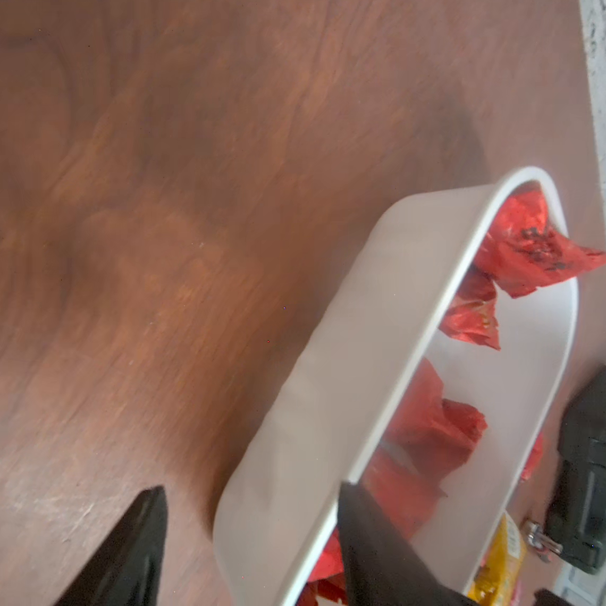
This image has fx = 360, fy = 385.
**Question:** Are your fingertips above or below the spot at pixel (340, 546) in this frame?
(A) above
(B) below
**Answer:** A

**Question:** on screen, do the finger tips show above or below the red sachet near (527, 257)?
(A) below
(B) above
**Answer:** A

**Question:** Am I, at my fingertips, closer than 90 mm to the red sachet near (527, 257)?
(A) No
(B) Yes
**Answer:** A

